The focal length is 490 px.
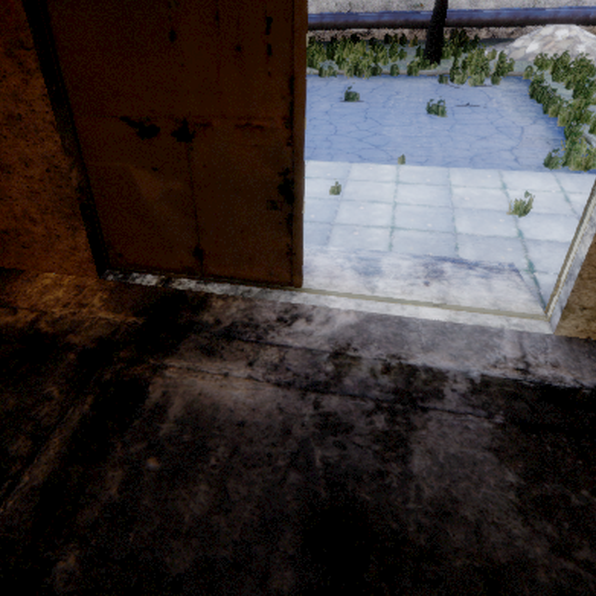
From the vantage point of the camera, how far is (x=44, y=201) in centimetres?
586

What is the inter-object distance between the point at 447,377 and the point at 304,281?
7.55ft

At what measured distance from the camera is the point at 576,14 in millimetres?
21083

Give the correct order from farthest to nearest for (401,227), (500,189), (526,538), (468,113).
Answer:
(468,113), (500,189), (401,227), (526,538)

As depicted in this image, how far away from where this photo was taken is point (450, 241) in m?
8.13

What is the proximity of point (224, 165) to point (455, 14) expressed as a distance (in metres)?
20.8

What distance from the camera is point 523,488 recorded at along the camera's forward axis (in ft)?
13.2

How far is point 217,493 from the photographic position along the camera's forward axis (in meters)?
3.87

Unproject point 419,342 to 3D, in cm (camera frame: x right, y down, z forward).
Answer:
(130, 49, 546)

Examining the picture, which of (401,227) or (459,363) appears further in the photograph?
(401,227)

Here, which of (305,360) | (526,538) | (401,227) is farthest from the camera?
(401,227)

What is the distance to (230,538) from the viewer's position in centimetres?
357

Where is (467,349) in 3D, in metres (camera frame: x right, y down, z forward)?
(1.76, 0.56, 5.37)

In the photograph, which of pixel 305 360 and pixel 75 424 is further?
pixel 305 360

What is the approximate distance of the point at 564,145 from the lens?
1164cm

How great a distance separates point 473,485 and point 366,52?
20.4 m

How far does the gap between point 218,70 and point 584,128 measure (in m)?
10.2

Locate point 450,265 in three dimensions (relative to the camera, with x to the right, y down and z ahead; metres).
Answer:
(2.17, -0.45, 7.35)

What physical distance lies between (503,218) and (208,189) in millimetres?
5496

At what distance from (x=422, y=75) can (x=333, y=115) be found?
19.0 ft

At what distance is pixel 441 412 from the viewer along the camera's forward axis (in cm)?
465

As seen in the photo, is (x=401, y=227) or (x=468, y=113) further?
(x=468, y=113)

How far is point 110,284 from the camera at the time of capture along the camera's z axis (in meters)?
6.33
